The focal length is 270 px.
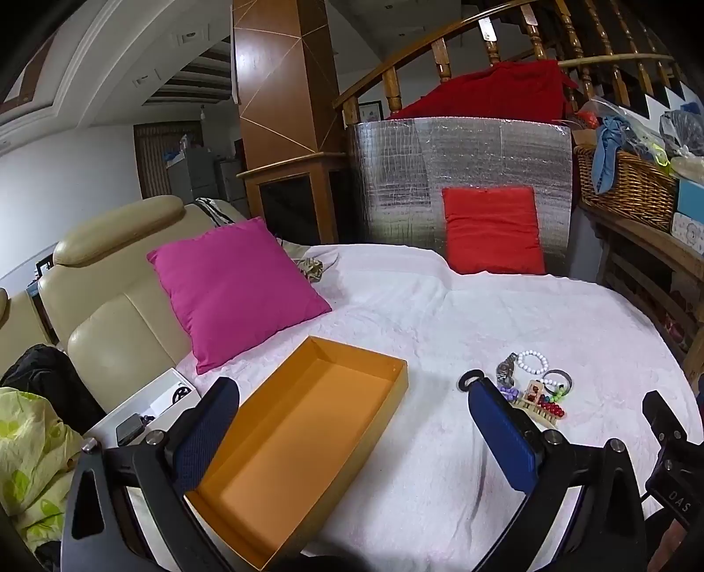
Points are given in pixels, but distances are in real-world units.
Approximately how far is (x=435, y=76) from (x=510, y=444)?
474.5cm

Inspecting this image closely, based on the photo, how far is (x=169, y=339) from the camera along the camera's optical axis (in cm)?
56.7

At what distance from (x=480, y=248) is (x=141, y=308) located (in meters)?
1.109

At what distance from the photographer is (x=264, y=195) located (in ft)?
3.690

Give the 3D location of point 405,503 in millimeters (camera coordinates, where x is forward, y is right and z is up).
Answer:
(270, 69, -259)

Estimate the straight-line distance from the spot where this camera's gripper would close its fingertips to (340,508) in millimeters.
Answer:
282

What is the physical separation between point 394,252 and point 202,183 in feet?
13.518

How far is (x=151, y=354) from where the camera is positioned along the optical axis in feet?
1.706

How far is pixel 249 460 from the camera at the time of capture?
13.77 inches

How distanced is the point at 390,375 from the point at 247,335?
0.359 metres

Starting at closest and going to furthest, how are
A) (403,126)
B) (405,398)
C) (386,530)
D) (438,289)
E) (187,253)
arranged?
(386,530), (405,398), (187,253), (438,289), (403,126)

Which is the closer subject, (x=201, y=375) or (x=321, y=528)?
(x=321, y=528)

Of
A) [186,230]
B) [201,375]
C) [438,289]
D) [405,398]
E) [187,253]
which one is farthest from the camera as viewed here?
[186,230]

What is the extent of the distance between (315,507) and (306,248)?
2.942ft

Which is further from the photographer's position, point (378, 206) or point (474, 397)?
point (378, 206)

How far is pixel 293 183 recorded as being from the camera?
1054mm

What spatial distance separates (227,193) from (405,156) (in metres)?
4.126

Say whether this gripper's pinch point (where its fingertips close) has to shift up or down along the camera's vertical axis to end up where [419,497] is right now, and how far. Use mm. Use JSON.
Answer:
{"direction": "down", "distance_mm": 217}

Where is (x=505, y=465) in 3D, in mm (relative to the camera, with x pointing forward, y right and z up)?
(70, 53, -57)

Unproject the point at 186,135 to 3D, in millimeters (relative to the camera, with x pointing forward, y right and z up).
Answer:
(3174, -2677, 2703)

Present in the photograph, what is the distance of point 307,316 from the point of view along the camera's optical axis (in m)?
0.711

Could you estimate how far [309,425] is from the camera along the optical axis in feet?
1.304

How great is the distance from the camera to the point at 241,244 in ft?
2.220

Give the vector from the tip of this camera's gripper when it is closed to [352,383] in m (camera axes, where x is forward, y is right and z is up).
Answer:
(0.330, 0.002, -0.109)

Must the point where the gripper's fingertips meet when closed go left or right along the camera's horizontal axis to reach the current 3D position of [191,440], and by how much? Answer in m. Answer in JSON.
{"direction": "left", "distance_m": 0.051}

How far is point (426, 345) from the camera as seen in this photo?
536 millimetres
